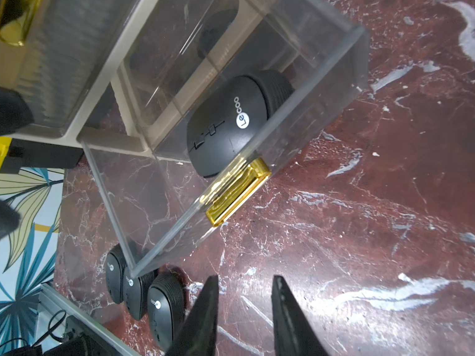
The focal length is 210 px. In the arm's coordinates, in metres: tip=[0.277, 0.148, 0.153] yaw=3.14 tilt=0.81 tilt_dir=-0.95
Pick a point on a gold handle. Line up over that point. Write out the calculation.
Gold handle: pixel (234, 193)
Going straight down, the gripper lands at: (316, 241)
Gap right in the picture ≈ -0.014 m
Gap up in the picture ≈ 0.041 m
Picture right, in the arm's axes = (cos(yaw), sin(yaw)) = (cos(3.14), sin(3.14)) = (-1.000, 0.002)
Picture up, in the arm's axes = (-sin(yaw), cos(yaw)) = (-0.002, -1.000)
Move = gap right × picture right + gap up × picture up = -0.014 × (-1.000, 0.002) + 0.041 × (-0.002, -1.000) = (0.014, -0.041) m
New position = tip + move = (0.277, 0.148) + (0.014, -0.041) = (0.291, 0.107) m
Length of the move = √(0.014² + (-0.041)²) = 0.043 m
Lined up before the move (within 0.02 m)? 0.043 ≥ 0.02, so no
